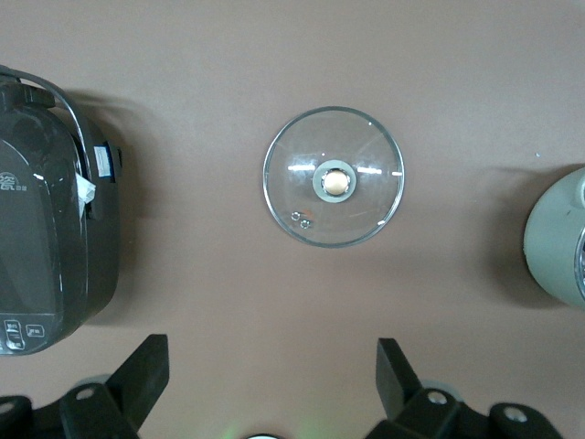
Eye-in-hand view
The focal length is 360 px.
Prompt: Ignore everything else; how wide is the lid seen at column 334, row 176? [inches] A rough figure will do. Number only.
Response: 10

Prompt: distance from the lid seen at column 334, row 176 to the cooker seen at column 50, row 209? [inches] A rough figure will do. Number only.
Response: 15

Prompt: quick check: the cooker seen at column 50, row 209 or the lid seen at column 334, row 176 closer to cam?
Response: cooker

